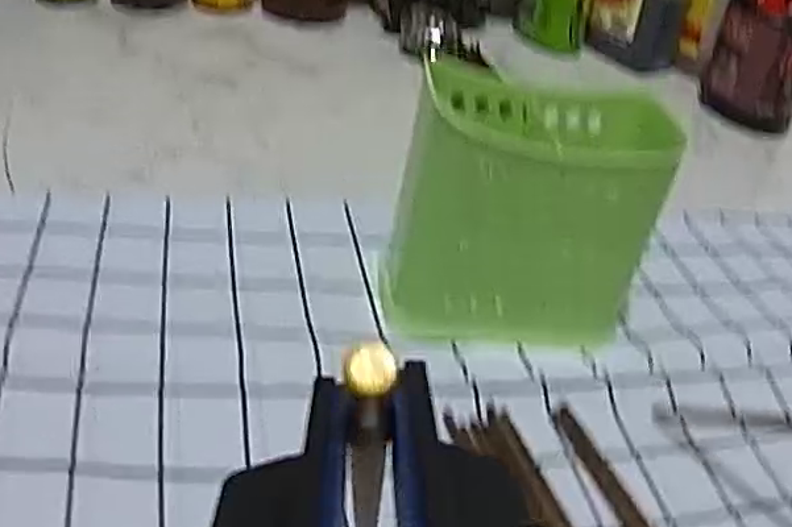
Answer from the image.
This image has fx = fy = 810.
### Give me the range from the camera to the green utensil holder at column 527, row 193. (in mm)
Close to 403 millimetres.

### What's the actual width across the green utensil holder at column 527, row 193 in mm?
Looks like 138 millimetres.

